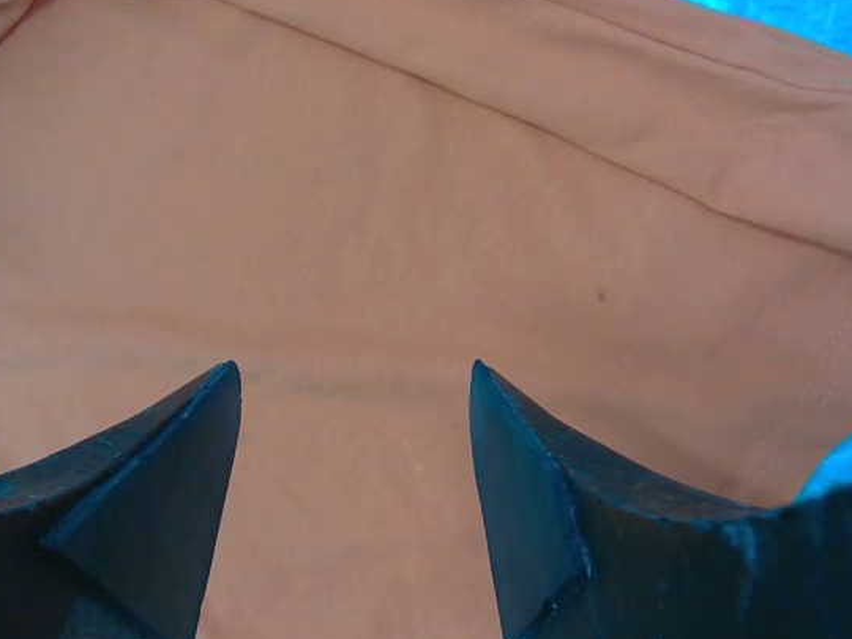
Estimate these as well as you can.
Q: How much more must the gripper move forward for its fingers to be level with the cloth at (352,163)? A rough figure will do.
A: 0.13 m
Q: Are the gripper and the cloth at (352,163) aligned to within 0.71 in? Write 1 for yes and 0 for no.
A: 0
